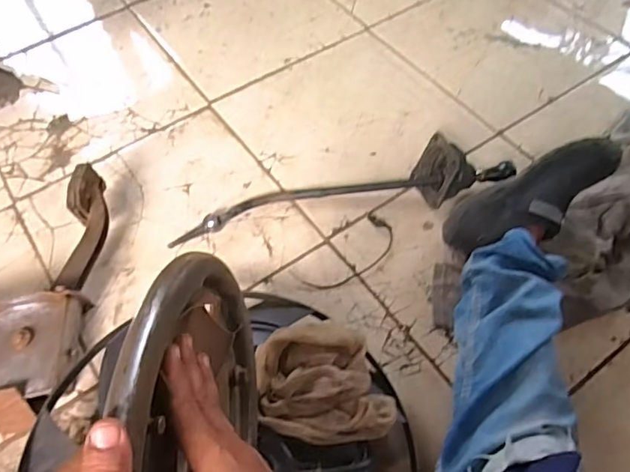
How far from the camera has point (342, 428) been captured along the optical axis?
594 mm

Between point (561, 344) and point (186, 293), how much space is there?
61.3cm

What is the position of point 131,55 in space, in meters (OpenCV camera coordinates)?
(-0.380, -0.374, 1.089)

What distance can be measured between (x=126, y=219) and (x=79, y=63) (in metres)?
0.42

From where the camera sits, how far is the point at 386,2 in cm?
113.5

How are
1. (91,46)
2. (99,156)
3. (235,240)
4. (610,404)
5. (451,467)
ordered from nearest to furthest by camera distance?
1. (451,467)
2. (610,404)
3. (235,240)
4. (99,156)
5. (91,46)

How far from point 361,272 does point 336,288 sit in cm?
4.8

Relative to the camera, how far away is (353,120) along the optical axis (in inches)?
38.73

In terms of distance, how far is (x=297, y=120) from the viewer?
98.5cm

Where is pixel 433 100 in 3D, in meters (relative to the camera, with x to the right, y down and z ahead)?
(0.229, -0.261, 1.009)

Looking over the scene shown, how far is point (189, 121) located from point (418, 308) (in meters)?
0.55

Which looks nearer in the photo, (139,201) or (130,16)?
(139,201)

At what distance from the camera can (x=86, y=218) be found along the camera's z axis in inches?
31.58

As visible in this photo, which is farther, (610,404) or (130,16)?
(130,16)

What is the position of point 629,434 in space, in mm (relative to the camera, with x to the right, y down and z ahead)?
(421, 266, 697)

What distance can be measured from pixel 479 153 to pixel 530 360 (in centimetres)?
40.8

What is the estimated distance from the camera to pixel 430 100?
1.01 metres

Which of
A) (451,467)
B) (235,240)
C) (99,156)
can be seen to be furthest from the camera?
(99,156)

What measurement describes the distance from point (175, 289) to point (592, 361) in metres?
0.64

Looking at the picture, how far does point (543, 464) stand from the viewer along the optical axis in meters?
0.48

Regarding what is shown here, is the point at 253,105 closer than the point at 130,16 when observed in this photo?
Yes

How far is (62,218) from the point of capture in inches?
35.17

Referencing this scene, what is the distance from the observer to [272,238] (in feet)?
2.83
